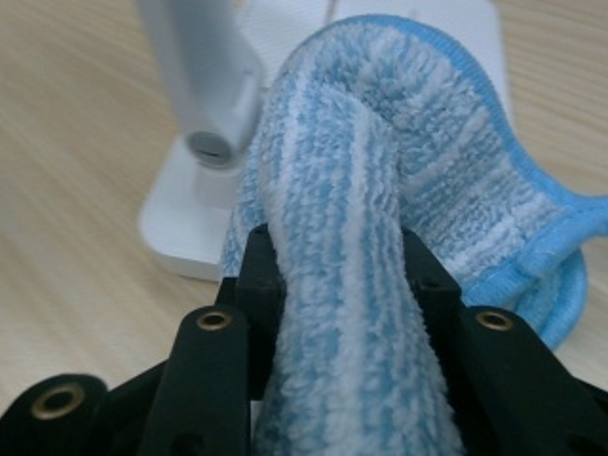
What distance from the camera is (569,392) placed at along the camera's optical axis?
0.182 ft

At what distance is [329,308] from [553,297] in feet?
0.247

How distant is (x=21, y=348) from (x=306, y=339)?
11.3 cm

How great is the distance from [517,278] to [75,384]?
0.095 metres

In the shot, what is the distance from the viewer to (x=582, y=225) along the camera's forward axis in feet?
0.335

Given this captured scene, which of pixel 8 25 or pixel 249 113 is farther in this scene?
pixel 8 25

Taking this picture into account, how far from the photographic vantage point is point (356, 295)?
6.7 cm

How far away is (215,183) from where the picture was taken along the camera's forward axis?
14.6 cm

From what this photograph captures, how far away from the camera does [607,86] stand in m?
0.184

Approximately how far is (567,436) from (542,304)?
0.214 ft

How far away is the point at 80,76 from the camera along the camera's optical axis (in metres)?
0.203

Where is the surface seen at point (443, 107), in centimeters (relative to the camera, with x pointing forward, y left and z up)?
(9.4, -3.1, 2.7)

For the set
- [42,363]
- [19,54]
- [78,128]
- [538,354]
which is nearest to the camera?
[538,354]

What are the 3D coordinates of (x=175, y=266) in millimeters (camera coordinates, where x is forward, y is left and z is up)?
(138, 43, -13)

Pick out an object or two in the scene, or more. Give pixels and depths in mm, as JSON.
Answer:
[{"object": "cloth", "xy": [356, 285], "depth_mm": 68}]

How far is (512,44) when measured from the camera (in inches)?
7.99

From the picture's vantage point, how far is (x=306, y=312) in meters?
0.066

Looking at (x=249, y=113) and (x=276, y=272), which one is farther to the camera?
(x=249, y=113)
